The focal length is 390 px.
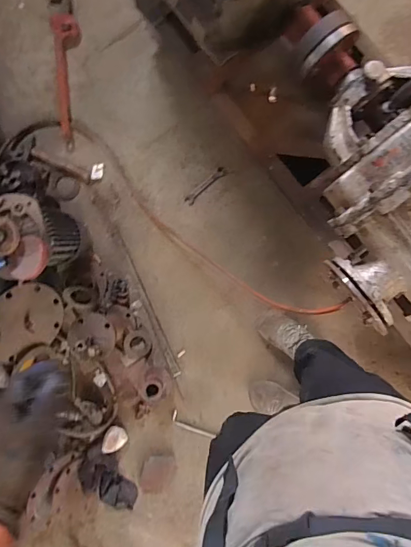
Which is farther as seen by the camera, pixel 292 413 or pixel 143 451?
pixel 143 451

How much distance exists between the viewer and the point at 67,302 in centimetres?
143.4

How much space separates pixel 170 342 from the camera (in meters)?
1.443

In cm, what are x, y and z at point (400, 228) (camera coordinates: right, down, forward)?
(43.5, -10.2, 82.8)

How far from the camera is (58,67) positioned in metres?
1.446

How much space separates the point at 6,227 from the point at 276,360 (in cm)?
93.8

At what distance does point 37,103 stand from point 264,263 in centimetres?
104.1

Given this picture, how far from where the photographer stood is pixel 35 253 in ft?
3.763

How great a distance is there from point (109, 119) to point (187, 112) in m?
0.289

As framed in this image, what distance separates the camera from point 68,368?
1.462 meters

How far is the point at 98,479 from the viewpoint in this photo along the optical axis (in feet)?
4.809

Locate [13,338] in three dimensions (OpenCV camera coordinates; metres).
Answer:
(-0.586, 0.193, 1.318)

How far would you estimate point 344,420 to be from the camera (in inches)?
19.49

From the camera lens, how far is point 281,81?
1291 mm

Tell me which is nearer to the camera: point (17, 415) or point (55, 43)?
point (17, 415)

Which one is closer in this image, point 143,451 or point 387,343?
point 387,343

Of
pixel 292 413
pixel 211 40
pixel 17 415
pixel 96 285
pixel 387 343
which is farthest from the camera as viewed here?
pixel 96 285

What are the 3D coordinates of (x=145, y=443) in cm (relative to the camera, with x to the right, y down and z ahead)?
(-19.7, 58.0, 145.9)

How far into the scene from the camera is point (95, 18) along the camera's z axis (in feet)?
4.690

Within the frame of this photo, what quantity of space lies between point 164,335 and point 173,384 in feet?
0.568

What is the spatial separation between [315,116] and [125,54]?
2.403 ft

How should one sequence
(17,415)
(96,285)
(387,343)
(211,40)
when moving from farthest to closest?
1. (96,285)
2. (387,343)
3. (211,40)
4. (17,415)

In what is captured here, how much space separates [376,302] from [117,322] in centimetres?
90.0
